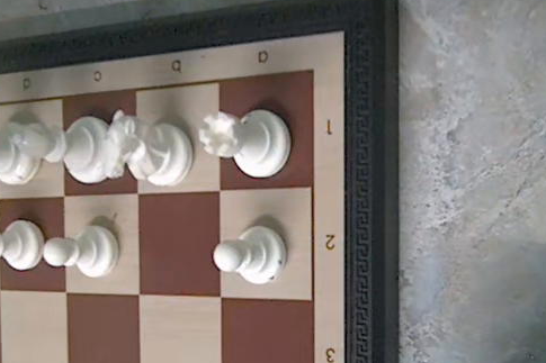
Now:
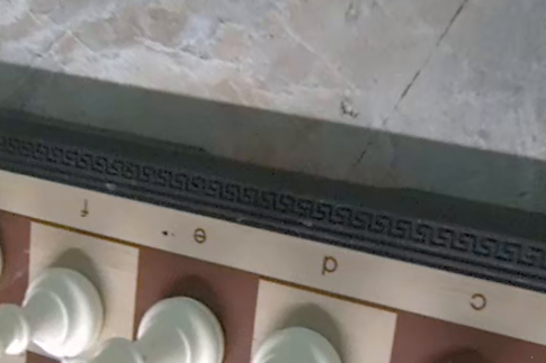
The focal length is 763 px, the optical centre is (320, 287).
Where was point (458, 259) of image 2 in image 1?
[84, 54]
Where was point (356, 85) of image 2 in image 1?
out of view
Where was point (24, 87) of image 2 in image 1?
out of view
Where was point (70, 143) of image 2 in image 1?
out of view
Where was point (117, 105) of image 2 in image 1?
out of view
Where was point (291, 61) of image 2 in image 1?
out of view
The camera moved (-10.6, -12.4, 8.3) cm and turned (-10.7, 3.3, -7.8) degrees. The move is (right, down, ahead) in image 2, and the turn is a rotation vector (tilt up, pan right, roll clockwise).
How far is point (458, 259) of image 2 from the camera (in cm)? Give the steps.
Same point in image 1: (84, 54)
Lens distortion: small, but non-square pixels can throw off triangulation
Depth by eye ≈ 14.7 cm
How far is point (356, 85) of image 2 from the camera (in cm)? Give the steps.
Same point in image 1: out of view, so can't triangulate
Depth by eye ≈ 16.4 cm
